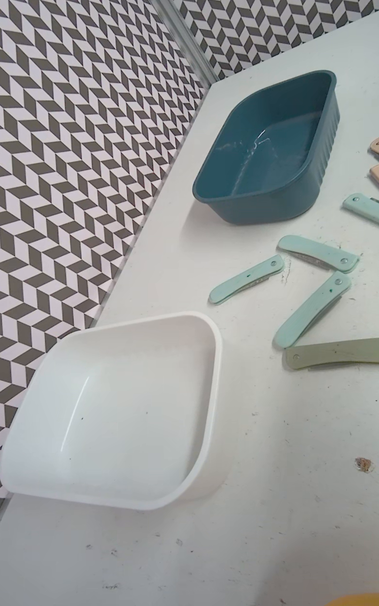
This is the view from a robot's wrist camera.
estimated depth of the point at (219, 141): 495 mm
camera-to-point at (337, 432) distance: 262 mm
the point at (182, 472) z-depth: 319 mm
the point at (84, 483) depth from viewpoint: 363 mm
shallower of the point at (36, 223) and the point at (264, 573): the point at (264, 573)
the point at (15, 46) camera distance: 487 mm
